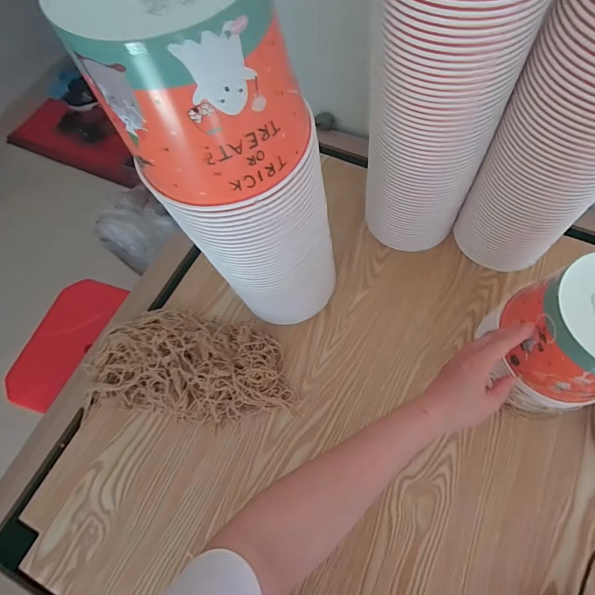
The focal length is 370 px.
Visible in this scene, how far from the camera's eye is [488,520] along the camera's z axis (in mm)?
495

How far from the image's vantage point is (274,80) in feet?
0.809

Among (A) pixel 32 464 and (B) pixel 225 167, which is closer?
(B) pixel 225 167

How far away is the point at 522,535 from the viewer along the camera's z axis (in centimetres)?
48.2

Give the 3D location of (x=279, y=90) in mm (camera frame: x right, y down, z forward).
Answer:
(-11, -149, 255)

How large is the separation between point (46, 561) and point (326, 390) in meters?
0.438

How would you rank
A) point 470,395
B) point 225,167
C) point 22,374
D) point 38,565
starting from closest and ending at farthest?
1. point 225,167
2. point 470,395
3. point 38,565
4. point 22,374

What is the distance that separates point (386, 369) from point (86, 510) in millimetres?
473

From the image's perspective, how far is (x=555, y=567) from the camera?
46.6 centimetres

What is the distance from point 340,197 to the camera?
0.685 meters

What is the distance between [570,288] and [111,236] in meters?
0.973

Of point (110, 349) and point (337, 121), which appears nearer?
point (110, 349)

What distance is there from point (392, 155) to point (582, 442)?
49.2 centimetres

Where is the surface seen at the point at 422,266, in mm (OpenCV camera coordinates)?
(222, -58, 618)

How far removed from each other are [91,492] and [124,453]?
6.0 centimetres

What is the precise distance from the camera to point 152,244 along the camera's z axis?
3.309 feet

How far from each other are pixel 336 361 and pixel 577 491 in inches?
14.87

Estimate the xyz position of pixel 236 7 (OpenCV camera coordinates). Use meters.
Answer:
(-0.033, -0.164, 0.200)

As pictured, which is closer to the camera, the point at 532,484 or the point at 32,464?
the point at 532,484

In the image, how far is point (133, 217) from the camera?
3.285 ft

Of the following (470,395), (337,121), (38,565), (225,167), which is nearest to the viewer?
(225,167)

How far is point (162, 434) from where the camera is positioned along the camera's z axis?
613 mm

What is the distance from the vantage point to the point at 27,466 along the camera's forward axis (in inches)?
24.97
